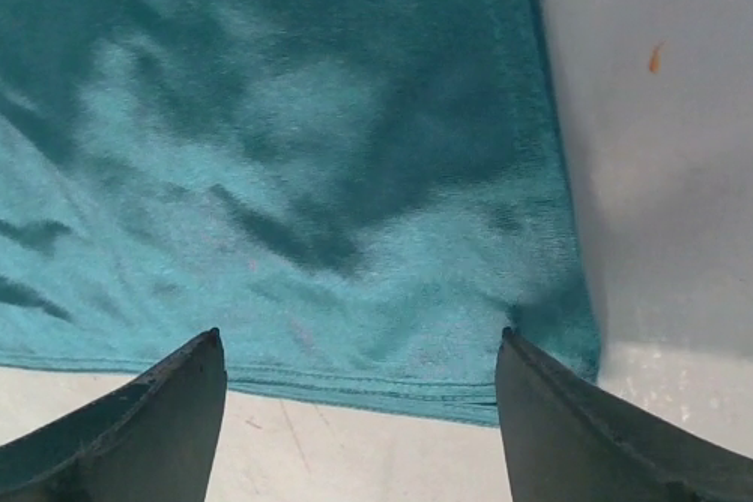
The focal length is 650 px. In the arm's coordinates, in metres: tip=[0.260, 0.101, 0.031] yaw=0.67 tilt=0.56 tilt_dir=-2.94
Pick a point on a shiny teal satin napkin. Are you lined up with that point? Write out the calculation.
Shiny teal satin napkin: at (114, 130)
Where the gripper would land: (399, 293)
Offset right in the image ≈ -0.087 m
Offset up in the image ≈ 0.026 m
Image right, in the arm's axes = (cos(yaw), sin(yaw)) = (cos(0.67), sin(0.67)) = (0.784, 0.621)
Image up, in the arm's axes = (-sin(yaw), cos(yaw)) = (-0.621, 0.784)
Move = offset right × image right + offset up × image up = -0.087 × (0.784, 0.621) + 0.026 × (-0.621, 0.784) = (-0.084, -0.034) m
Goal = tip + move = (0.260, 0.101) + (-0.084, -0.034) = (0.176, 0.067) m
Length of the move = √((-0.084)² + (-0.034)²) = 0.091 m
Lined up (within 0.02 m)? 0.091 ≥ 0.02, so no
